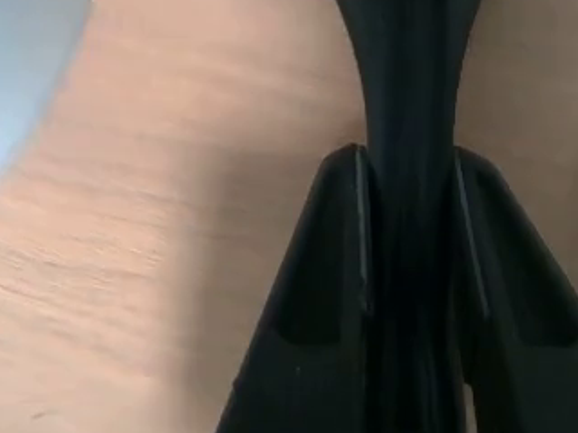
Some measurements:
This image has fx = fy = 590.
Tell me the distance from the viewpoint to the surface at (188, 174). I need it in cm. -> 15.8 cm
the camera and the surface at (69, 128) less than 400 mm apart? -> yes
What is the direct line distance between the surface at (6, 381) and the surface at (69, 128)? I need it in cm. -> 6.7 cm
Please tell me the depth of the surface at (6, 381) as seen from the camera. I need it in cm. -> 16.3 cm
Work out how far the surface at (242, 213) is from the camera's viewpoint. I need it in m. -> 0.155 m
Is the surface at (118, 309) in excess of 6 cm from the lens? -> yes
